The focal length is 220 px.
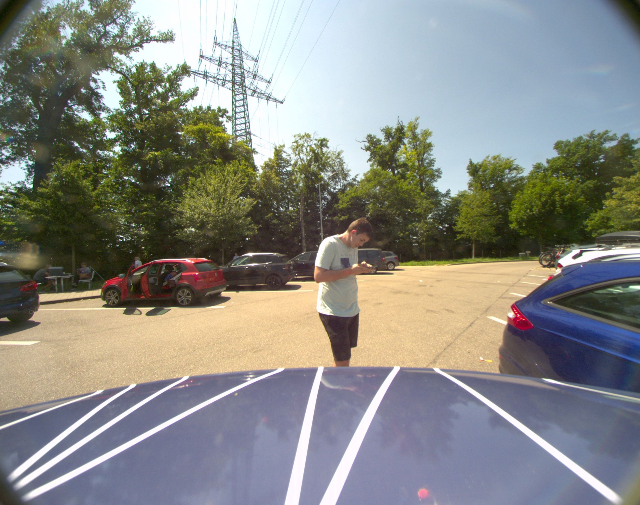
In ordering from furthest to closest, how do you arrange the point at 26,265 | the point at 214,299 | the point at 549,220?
the point at 549,220 > the point at 26,265 > the point at 214,299

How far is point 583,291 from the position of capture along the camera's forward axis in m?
1.57

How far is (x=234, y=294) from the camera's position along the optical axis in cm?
949

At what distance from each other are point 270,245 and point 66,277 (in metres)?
14.3

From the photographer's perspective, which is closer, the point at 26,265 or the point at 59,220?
the point at 59,220

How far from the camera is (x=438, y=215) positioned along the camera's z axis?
37.3m

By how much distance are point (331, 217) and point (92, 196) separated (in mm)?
20671

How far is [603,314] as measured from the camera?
136cm

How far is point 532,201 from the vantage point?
25.0m

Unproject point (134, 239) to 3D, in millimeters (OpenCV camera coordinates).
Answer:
(-16274, -1374, 19565)

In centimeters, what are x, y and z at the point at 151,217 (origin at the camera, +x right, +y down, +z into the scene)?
(-1508, -333, 1997)

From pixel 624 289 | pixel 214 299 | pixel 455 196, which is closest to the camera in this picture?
pixel 624 289

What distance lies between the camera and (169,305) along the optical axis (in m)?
7.79

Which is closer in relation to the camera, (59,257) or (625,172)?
(59,257)

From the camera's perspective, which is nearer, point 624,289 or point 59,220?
point 624,289

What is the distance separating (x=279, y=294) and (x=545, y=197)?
1205 inches

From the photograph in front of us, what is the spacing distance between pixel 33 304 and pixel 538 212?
3619 centimetres

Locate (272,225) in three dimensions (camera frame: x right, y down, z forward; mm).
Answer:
(-4951, -2956, 22930)

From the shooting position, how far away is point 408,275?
14.8 meters

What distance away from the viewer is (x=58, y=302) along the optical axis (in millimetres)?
8270

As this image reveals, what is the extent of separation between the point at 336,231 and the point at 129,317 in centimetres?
2213

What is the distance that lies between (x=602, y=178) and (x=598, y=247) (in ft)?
195

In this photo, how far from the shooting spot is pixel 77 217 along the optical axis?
37.2 feet
